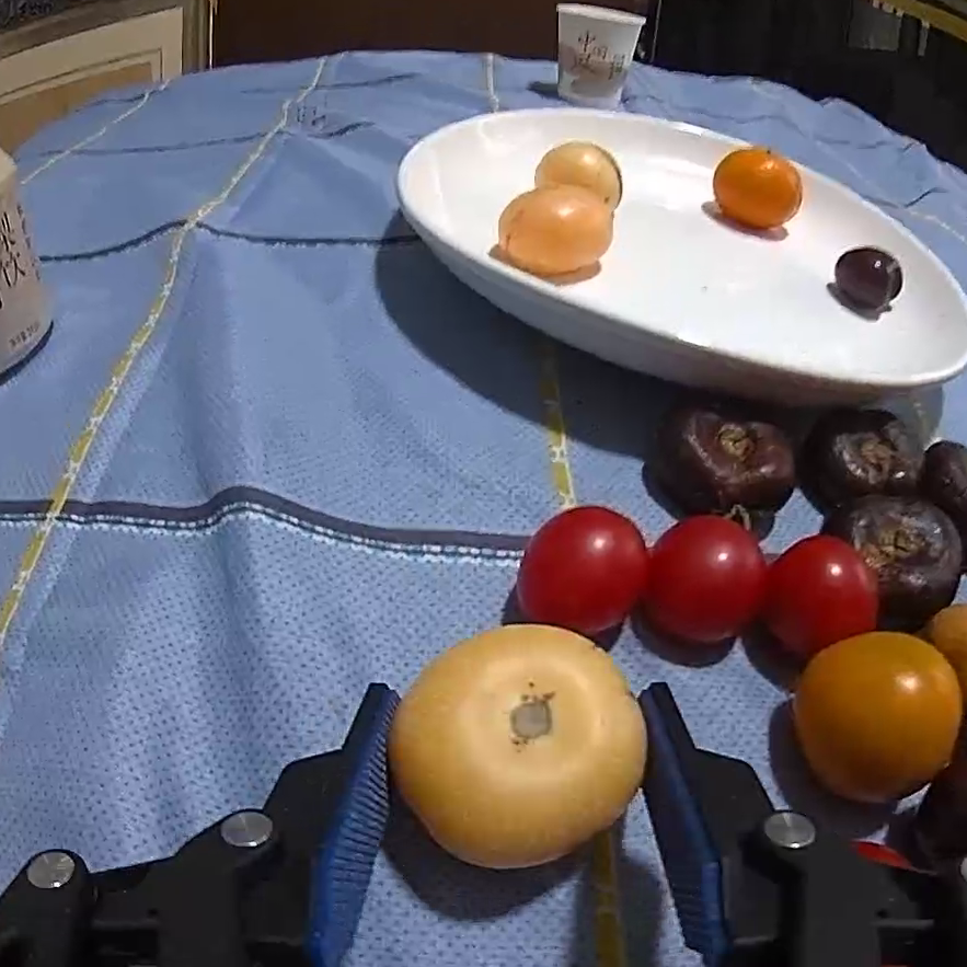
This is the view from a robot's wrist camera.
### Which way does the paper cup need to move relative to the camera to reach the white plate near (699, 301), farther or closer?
Closer.

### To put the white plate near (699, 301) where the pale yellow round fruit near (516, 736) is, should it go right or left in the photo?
Left.

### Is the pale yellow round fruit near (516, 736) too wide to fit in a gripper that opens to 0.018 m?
Yes.

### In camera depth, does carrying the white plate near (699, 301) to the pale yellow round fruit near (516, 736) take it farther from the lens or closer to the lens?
Closer.

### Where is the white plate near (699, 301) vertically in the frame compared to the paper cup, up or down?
Down.

